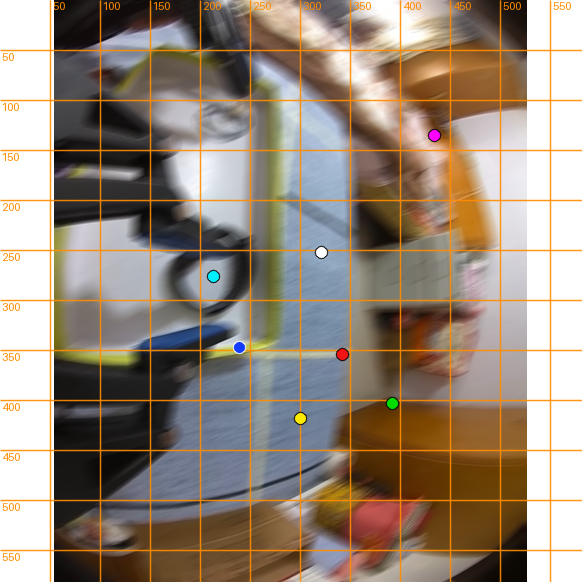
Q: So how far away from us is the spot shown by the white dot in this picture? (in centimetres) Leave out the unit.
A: 24.7
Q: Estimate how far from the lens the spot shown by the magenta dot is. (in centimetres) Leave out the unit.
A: 131.1
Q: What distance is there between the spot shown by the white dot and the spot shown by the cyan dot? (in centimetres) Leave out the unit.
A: 13.0
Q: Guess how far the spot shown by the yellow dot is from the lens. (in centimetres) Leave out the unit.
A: 21.2
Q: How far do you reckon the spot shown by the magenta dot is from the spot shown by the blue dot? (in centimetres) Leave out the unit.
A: 232.8
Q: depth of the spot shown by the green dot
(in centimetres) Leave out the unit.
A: 123.9
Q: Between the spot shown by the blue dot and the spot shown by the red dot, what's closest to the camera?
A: spot shown by the blue dot
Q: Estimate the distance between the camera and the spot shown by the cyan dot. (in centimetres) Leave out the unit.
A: 16.6
